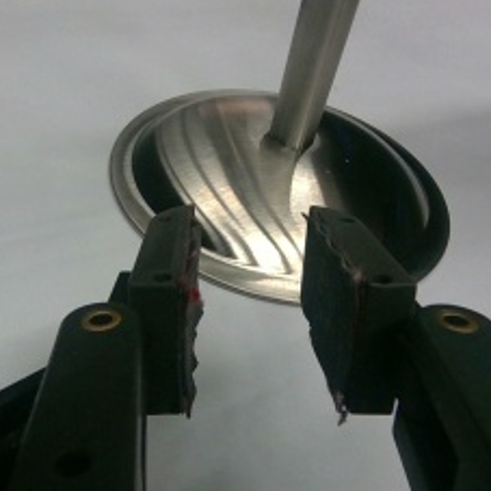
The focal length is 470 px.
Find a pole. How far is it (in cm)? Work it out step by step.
Position in the image: (312, 59)
Edges: (290, 47), (338, 63)
Size in the image = √((338 - 290)² + (63 - 47)²) = 51 px
Real size ≈ 1.8 cm
Distance from the camera = focal length · real size / size in the image = 470 · 1.8 / 51 = 16.6 cm
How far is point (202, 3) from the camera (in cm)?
36.5
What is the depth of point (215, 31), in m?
0.327
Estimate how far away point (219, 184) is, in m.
0.189
